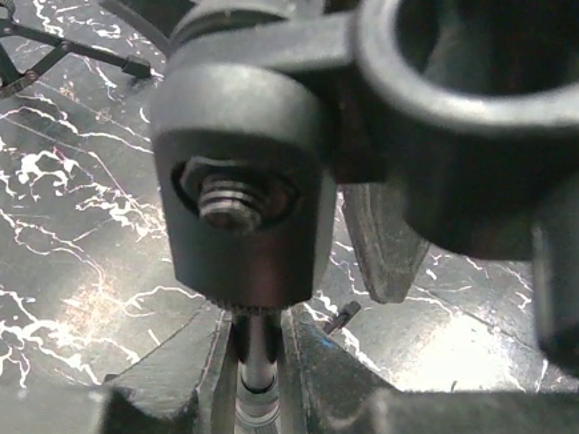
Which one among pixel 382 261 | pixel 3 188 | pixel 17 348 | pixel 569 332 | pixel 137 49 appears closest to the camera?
pixel 569 332

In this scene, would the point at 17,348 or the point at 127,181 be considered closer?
the point at 17,348

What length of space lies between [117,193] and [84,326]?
100mm

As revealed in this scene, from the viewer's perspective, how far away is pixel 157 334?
0.34 metres

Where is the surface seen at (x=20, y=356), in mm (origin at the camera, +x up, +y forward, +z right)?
(-90, 324, -173)

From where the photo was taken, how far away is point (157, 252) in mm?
360

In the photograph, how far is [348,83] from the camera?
2.18 inches

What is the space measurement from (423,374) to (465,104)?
1.037 ft

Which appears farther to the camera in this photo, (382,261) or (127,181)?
(127,181)

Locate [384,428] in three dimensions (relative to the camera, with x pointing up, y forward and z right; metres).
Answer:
(-0.013, 0.032, 0.006)

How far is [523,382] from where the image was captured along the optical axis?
1.103ft

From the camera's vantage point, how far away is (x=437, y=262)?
368 mm

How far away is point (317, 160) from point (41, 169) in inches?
14.84

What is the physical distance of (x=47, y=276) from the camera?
13.68 inches

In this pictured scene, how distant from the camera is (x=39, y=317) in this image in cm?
33.5

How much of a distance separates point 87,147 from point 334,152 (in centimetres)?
37.1

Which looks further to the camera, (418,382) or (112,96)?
(112,96)

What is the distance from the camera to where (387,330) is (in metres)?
0.34

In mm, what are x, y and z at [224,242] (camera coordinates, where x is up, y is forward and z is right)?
(-3, 68, -9)

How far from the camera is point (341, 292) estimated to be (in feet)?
1.16

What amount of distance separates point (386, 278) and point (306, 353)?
0.252 ft

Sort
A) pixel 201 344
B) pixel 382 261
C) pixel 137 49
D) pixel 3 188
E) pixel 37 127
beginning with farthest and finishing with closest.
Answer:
pixel 137 49
pixel 37 127
pixel 3 188
pixel 382 261
pixel 201 344
